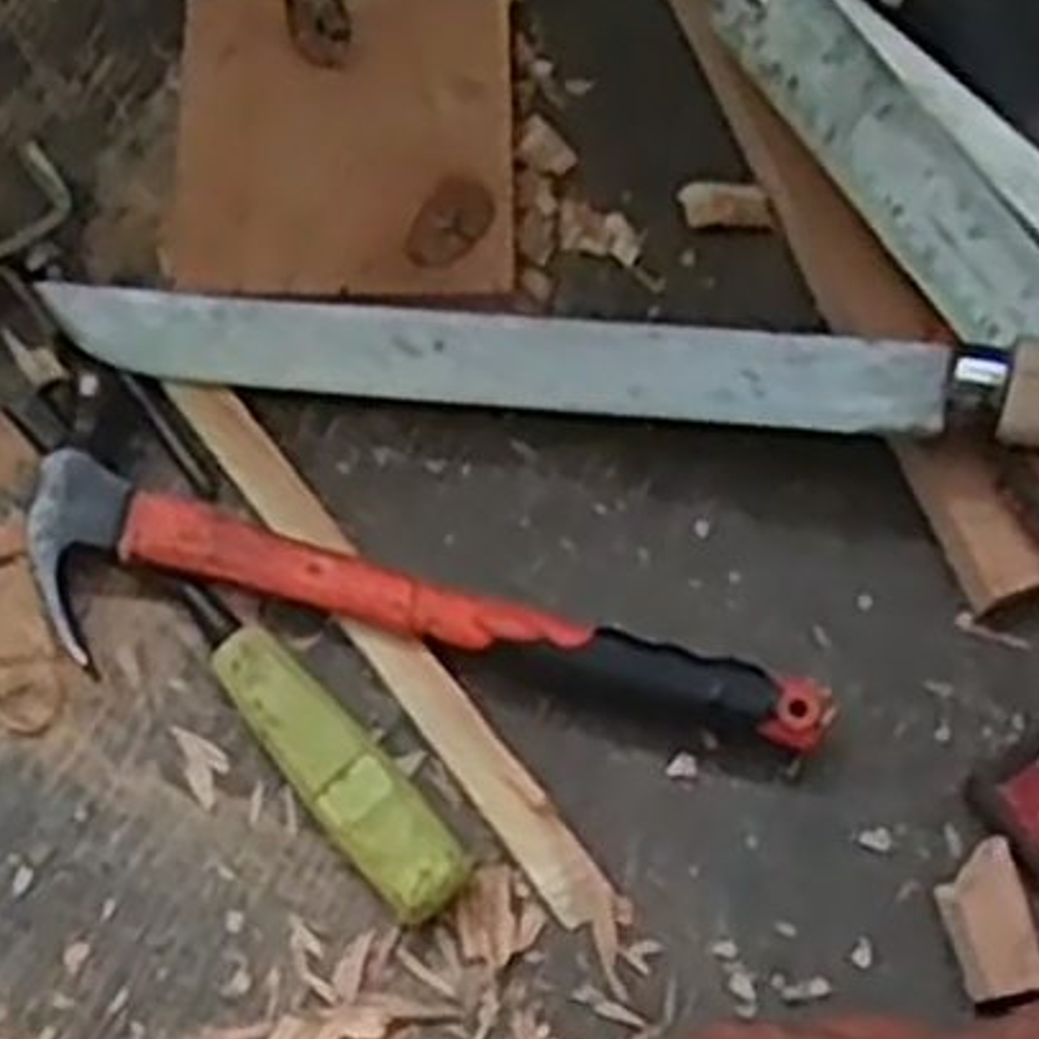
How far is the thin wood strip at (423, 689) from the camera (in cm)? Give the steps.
Opposite edges: (197, 385), (621, 950)
Physical size across the line of sight ≈ 23.1 cm
Size in the image = √((621 - 197)² + (950 - 385)²) = 706 px
Focal length ≈ 1770 px
Distance = focal length · physical size / size in the image = 1770 · 23.1 / 706 = 57.9 cm
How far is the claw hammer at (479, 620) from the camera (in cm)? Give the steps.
Opposite edges: (30, 498), (811, 748)
Physical size across the line of sight ≈ 26.7 cm
Size in the image = √((811 - 30)² + (748 - 498)²) = 820 px
Distance = focal length · physical size / size in the image = 1770 · 26.7 / 820 = 57.6 cm
